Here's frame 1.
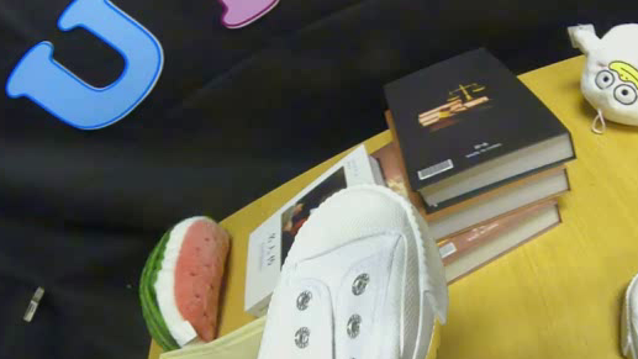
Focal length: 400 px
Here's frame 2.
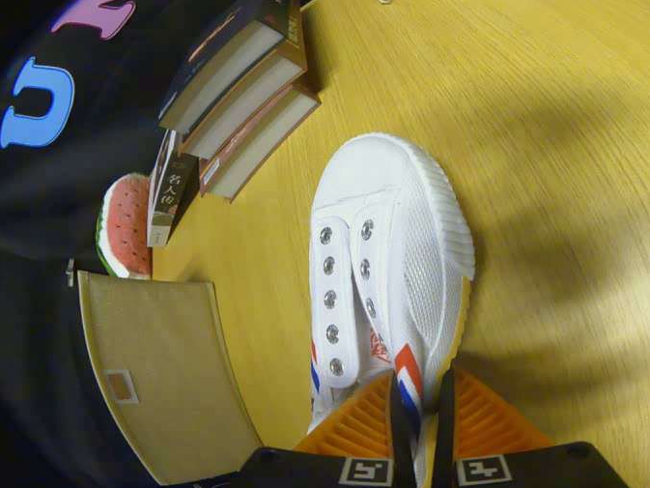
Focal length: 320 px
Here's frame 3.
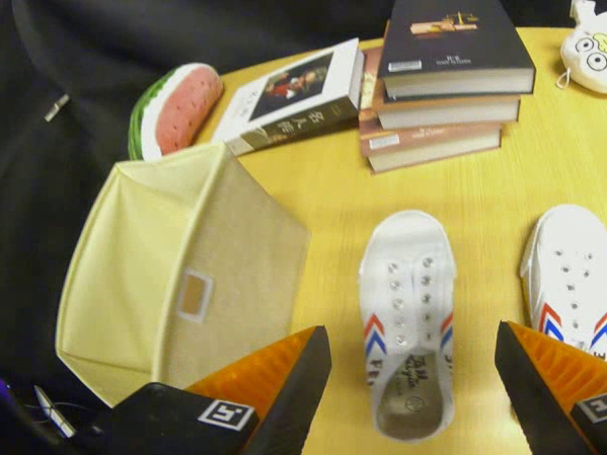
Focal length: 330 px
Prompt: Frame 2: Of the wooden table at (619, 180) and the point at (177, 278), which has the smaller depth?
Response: The wooden table at (619, 180) is nearer the lens.

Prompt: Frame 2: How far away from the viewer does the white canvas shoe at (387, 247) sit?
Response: Close to 0.132 meters.

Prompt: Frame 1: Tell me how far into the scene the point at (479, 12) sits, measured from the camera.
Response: About 0.696 meters.

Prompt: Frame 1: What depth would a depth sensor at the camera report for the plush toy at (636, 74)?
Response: The camera is 0.389 meters from the plush toy at (636, 74).

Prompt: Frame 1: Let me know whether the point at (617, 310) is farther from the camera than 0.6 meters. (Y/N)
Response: N

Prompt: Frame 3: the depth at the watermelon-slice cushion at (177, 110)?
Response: Maybe 0.564 meters.

